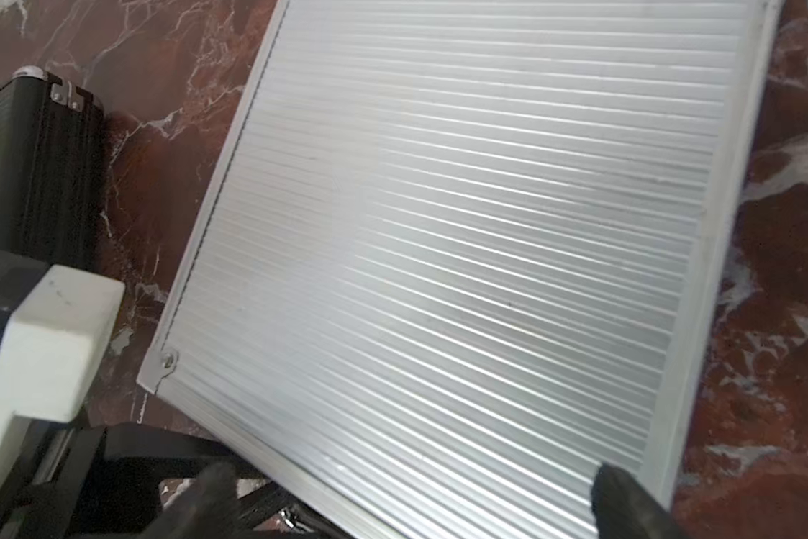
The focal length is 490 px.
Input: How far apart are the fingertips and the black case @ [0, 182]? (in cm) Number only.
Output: 36
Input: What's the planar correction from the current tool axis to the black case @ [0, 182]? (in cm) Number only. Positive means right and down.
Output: -27, 4
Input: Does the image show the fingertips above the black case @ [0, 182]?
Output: no
